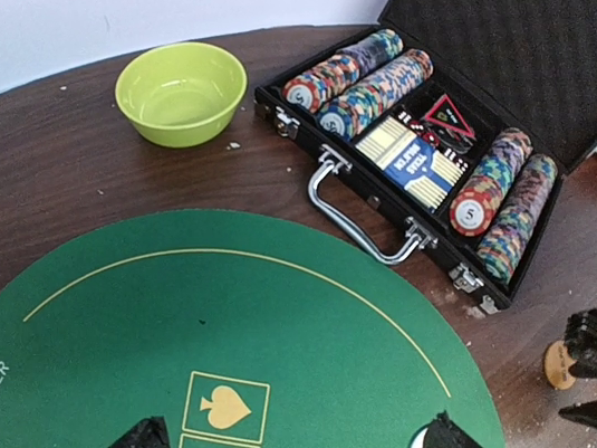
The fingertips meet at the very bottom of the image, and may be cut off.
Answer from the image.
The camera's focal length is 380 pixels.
<question>If I wanted my jaws lined up with the lime-green bowl at (x=182, y=92), how far would I slide sideways?
(a) 113 mm to the right
(b) 113 mm to the left</question>
<answer>b</answer>
<question>How far above or below the gripper's pointing line is the lime-green bowl at (x=182, y=92) in the wrist camera image?
(a) 85 mm up
(b) 85 mm down</question>
<answer>a</answer>
<question>Could you estimate how far the lime-green bowl at (x=182, y=92) is from the camera?
(a) 974 mm
(b) 332 mm
(c) 568 mm
(d) 1670 mm</question>
<answer>b</answer>
